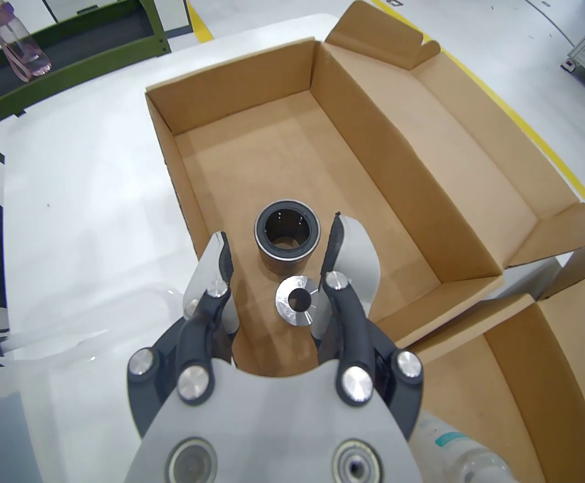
How much distance separates the camera from the white bottle at (x=456, y=453)? (in meters)
Answer:
about 0.108 m
Is the black cylindrical bearing at (x=285, y=235) nearer the camera than the spot at pixel (x=59, y=45), or is it the reverse?
Answer:
the black cylindrical bearing at (x=285, y=235)
How far is the spot at pixel (x=157, y=257) from where the picture was taken? (in meters)
Answer:
about 0.235 m
How far from the camera would you say the spot at pixel (x=83, y=377) is? (in meters)
Answer:
about 0.197 m
From the camera's point of view, is the spot at pixel (x=250, y=303) or the spot at pixel (x=211, y=215) farther away?
Answer:
the spot at pixel (x=211, y=215)
